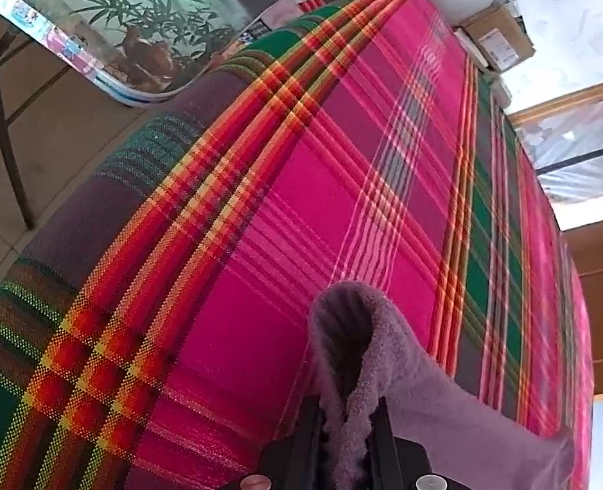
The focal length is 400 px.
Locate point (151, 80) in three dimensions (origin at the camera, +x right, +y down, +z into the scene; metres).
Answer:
(-0.113, -0.124, 0.262)

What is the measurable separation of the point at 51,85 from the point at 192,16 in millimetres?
618

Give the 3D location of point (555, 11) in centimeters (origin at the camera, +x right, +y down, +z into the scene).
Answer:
(77.3, -80.6, 92.8)

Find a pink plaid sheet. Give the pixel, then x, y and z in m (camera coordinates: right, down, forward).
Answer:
(287,198), at (-0.005, -0.017, 0.147)

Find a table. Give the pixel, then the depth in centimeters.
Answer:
(107, 37), 24.3 centimeters

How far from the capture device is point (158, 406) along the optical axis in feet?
0.298

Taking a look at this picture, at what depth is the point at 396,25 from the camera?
299mm

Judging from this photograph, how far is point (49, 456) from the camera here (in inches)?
2.65

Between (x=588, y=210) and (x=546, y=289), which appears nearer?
(x=546, y=289)

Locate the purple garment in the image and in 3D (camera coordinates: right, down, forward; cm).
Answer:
(383, 352), at (2.4, 3.1, 11.0)

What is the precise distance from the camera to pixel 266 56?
16.5 centimetres

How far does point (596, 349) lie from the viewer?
1.126 metres

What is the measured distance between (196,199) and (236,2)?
0.337 metres

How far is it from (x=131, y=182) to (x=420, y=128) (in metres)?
0.208

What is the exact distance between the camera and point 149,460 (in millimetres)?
83

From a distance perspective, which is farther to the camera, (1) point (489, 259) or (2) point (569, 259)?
(2) point (569, 259)

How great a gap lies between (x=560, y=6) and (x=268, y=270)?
139.0 cm

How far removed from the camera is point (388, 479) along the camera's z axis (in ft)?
0.230

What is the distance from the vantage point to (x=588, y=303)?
4.313ft

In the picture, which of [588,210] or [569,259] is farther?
[588,210]
